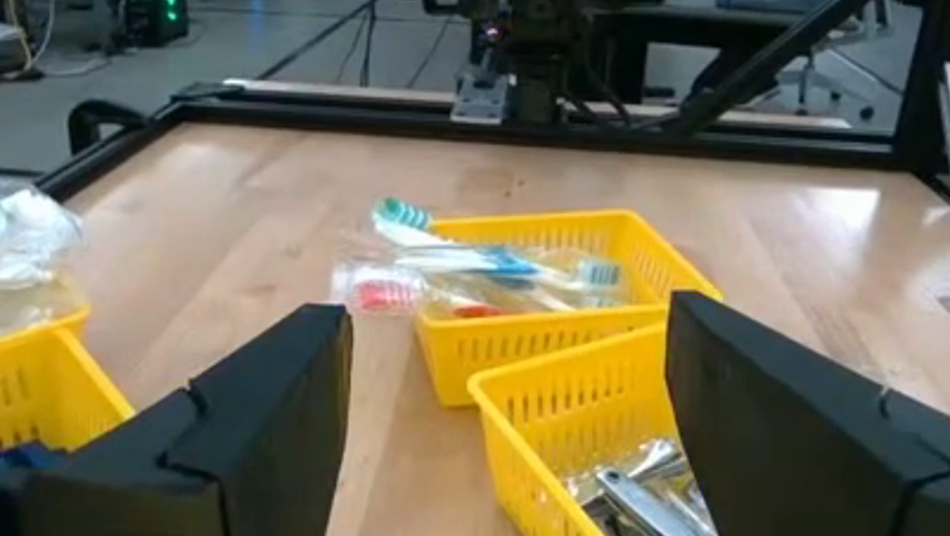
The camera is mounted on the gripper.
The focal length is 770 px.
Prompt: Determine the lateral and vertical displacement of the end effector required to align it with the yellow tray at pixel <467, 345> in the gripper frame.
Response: 0.004 metres right, 0.136 metres down

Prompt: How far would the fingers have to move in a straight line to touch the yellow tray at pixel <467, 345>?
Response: 0.251 metres

